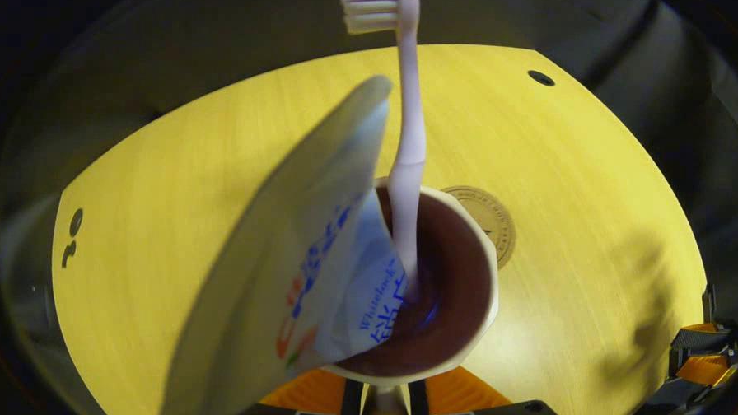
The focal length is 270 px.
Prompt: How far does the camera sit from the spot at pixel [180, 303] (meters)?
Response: The range from the camera to the spot at pixel [180, 303] is 0.191 m.

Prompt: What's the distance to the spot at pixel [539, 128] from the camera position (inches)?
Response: The depth of the spot at pixel [539, 128] is 11.2 in.

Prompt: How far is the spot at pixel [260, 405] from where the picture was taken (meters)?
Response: Measured from the camera, the spot at pixel [260, 405] is 0.059 m away.

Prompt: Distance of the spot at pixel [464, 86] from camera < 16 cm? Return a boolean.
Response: false

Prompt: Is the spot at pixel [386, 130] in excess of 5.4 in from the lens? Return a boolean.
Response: true

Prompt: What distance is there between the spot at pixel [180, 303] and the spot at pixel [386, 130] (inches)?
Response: The spot at pixel [180, 303] and the spot at pixel [386, 130] sit about 11.5 in from each other.

